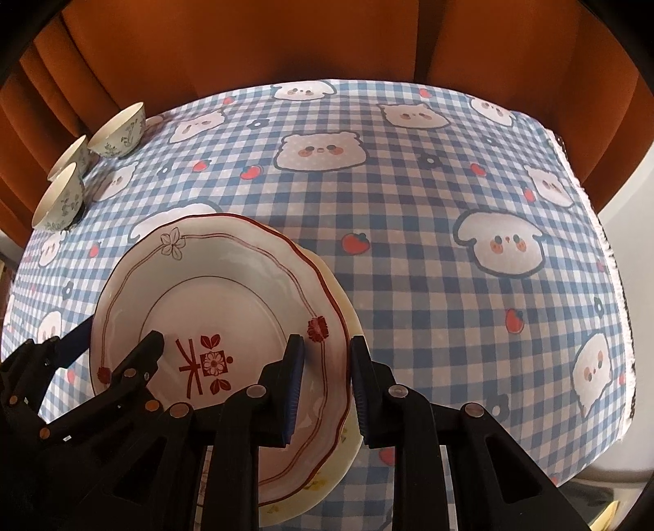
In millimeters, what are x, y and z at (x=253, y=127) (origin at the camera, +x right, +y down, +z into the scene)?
(-98, -211, 292)

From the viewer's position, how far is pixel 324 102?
0.31 m

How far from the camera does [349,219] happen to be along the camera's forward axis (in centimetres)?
21.7

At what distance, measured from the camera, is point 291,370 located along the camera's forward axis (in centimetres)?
8.5

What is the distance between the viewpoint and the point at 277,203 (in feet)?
0.75

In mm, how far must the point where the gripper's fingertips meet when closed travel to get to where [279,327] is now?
28

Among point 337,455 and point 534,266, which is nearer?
point 337,455

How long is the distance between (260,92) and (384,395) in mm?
469

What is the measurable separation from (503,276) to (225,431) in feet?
0.77

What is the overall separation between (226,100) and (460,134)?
393mm

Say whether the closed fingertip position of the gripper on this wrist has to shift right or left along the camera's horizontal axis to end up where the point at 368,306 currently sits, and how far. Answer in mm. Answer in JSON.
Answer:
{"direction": "right", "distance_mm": 31}

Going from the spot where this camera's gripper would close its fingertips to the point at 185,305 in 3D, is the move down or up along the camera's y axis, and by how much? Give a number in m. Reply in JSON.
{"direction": "up", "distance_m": 0.021}

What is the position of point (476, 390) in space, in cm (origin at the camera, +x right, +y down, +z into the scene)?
(11.5, 8.3, 15.3)

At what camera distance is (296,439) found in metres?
0.10

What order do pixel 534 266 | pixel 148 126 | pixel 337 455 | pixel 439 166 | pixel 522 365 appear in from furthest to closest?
1. pixel 148 126
2. pixel 439 166
3. pixel 534 266
4. pixel 522 365
5. pixel 337 455

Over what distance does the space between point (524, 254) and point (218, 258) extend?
0.890 feet

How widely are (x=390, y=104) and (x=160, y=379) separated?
1.412 ft

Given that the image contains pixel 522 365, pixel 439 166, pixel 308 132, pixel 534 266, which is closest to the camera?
pixel 522 365

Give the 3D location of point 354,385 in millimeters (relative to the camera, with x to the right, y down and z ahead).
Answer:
(11, 40, 89)

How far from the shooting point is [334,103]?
1.024 ft

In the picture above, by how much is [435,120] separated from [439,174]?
134 millimetres

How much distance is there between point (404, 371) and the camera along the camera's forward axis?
163 millimetres

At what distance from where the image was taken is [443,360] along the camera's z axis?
0.16m

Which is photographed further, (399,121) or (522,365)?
(399,121)

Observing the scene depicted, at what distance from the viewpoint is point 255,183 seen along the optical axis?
24.2 cm

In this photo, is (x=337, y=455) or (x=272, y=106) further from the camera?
(x=272, y=106)

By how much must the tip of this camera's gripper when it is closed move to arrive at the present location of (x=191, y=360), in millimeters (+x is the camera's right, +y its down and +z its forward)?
(-81, 11, 1)
